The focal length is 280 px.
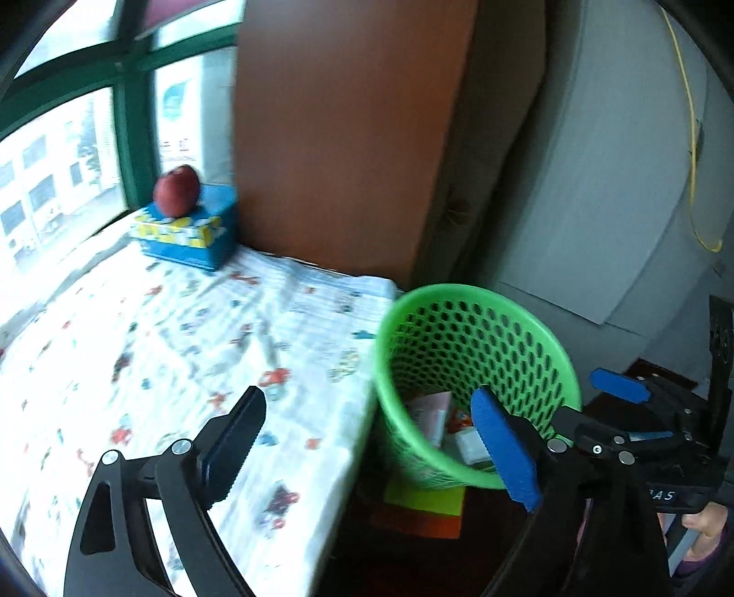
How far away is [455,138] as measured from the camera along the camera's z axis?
0.283 m

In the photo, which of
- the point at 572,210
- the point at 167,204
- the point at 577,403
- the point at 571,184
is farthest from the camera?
the point at 572,210

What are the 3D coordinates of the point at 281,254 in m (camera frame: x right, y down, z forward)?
(-0.141, -0.096, 0.449)

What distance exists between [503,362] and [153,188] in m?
0.934

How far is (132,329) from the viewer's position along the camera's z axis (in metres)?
0.312

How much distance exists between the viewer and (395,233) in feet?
1.221

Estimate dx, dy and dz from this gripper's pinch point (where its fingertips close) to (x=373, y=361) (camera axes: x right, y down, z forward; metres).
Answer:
(0.007, 0.013, 0.138)

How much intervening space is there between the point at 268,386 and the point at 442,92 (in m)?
0.379

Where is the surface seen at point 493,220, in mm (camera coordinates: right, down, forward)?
(329, -238, 651)

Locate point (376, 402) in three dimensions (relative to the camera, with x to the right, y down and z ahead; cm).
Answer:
(1.1, 9.9, 29.8)

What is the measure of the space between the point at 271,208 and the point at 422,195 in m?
0.225

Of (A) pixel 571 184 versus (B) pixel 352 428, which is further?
(A) pixel 571 184

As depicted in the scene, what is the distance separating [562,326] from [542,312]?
0.089 metres

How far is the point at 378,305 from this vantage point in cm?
38.6

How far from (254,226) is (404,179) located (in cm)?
25.3

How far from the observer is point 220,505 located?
0.191 metres

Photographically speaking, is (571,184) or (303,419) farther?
(571,184)

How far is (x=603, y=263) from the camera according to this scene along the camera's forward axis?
1.563 feet

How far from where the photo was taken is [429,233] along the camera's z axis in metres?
0.378

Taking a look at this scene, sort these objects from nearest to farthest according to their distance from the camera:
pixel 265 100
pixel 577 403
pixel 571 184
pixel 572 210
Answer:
pixel 577 403
pixel 265 100
pixel 571 184
pixel 572 210

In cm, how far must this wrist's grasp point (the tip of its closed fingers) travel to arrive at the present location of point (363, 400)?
16.9

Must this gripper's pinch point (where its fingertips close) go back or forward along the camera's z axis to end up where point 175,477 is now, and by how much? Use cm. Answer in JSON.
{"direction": "back", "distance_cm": 7.8}

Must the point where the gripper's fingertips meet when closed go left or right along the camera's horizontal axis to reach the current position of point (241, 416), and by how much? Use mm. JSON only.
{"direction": "left", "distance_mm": 43}

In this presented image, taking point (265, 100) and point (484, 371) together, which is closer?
point (265, 100)

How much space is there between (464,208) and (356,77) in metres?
0.447

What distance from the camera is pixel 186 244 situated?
37.0 cm

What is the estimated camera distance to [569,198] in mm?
428
